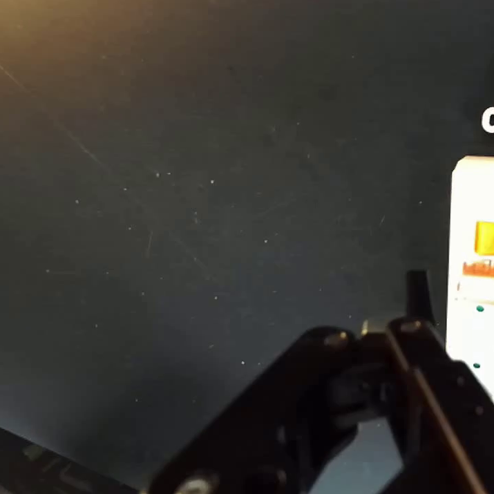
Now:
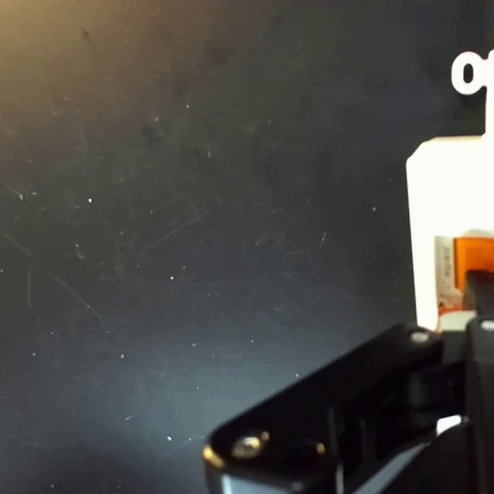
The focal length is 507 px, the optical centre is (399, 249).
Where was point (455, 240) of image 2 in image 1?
[478, 222]
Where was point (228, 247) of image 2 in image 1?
[312, 221]
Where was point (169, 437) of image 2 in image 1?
[243, 362]
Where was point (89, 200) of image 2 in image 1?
[211, 181]
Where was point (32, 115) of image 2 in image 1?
[179, 118]
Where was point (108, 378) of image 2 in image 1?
[201, 315]
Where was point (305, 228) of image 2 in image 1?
[370, 211]
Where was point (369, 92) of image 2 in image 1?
[426, 126]
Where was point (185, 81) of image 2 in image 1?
[299, 106]
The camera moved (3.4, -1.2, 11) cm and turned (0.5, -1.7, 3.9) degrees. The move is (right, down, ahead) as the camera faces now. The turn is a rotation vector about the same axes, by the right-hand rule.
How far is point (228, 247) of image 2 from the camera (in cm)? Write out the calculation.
In image 1: (312, 221)
Lens distortion: small
Without the rotation = (312, 221) rotated by (-0.5, 1.7, -3.9) degrees = (326, 231)
Disparity in x = 326 - 228 = 98 px
Pixels from centre = 326 - 399 = -73 px
Depth = (focal length × move right - pixels from centre × move ahead) / disparity = (507 × 3.4 - (-73) × 11) / 98 = (1723.8 - (-803)) / 98 = 2526.8 / 98 = 25.8 cm
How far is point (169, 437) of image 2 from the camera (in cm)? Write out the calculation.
In image 1: (243, 362)
Lens distortion: small
Without the rotation = (243, 362) rotated by (-0.5, 1.7, -3.9) degrees = (267, 375)
Disparity in x = 267 - 169 = 98 px
Pixels from centre = 267 - 399 = -132 px
Depth = (focal length × move right - pixels from centre × move ahead) / disparity = (507 × 3.4 - (-132) × 11) / 98 = (1723.8 - (-1452)) / 98 = 3175.8 / 98 = 32.4 cm
